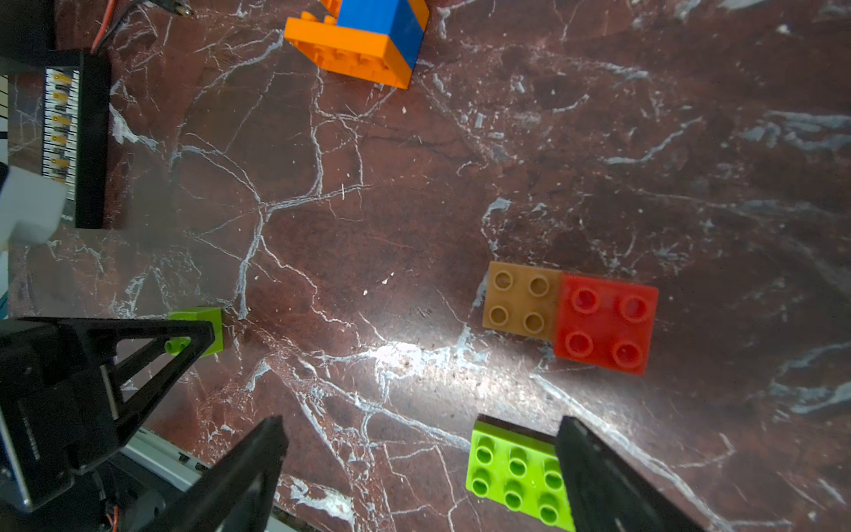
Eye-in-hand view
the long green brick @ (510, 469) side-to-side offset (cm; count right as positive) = 4
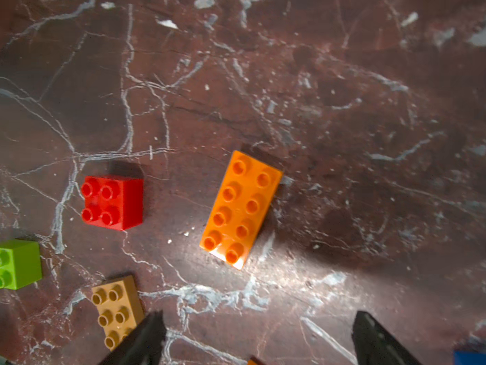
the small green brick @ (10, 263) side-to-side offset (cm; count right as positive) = -20
